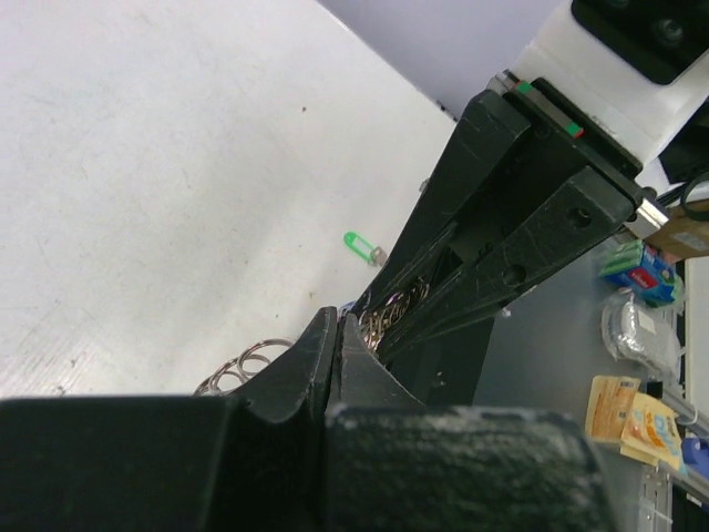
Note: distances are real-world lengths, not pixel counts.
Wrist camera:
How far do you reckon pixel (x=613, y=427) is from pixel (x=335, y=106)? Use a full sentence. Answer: Going straight from pixel (x=613, y=427) to pixel (x=335, y=106) covers 62.1 cm.
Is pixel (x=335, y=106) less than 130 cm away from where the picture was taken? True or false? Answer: true
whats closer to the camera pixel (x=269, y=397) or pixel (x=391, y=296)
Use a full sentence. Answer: Pixel (x=269, y=397) and pixel (x=391, y=296) differ in depth, and the closer of them is pixel (x=269, y=397).
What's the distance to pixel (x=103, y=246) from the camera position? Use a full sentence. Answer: Looking through the camera, pixel (x=103, y=246) is about 42.8 cm away.
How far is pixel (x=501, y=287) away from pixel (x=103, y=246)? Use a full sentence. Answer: Measured in 3D, the distance from pixel (x=501, y=287) to pixel (x=103, y=246) is 40.5 cm.
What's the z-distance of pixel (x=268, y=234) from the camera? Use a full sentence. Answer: Looking through the camera, pixel (x=268, y=234) is about 51.7 cm away.
